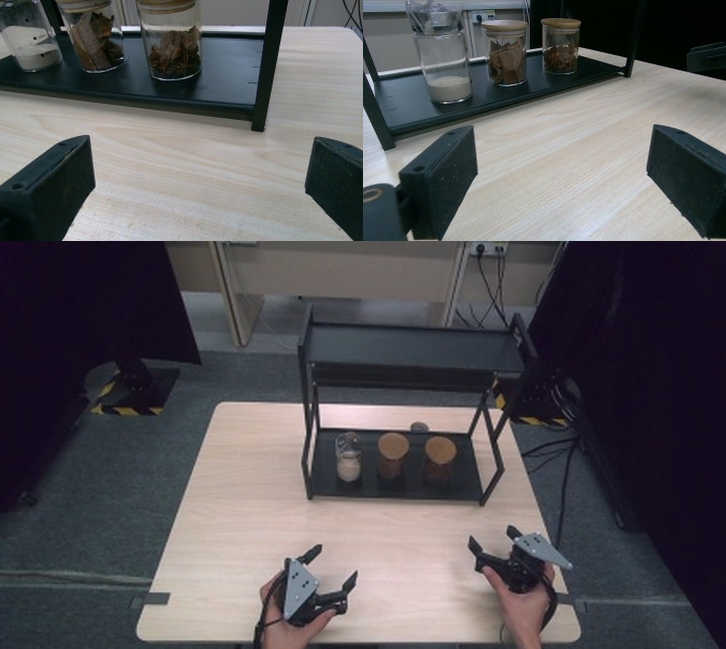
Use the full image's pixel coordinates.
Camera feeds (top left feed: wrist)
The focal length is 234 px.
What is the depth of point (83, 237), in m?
0.135
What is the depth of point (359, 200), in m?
0.069
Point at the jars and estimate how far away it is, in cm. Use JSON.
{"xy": [30, 32], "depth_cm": 28.7}
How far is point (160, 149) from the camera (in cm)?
18.9
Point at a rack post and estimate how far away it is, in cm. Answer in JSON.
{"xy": [270, 64], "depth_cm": 15.9}
